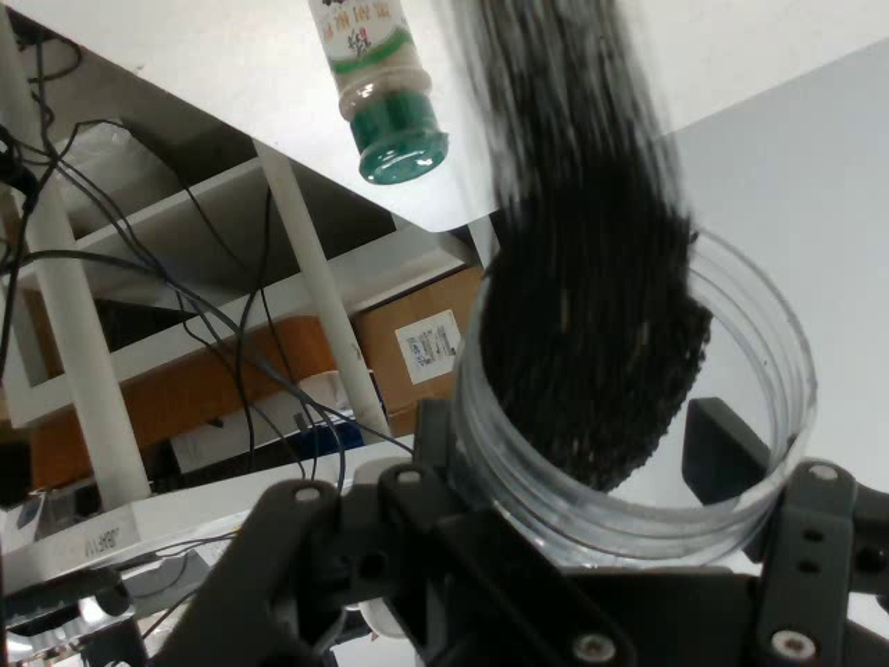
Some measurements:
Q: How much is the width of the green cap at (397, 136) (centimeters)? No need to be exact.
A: I'd put it at 3 centimeters.
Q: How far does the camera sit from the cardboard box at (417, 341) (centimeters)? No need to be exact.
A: It's roughly 133 centimeters from the lens.
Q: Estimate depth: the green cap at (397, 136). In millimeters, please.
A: Approximately 318 millimeters.
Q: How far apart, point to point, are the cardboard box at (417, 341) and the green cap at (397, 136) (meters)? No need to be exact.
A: They're about 1.02 meters apart.
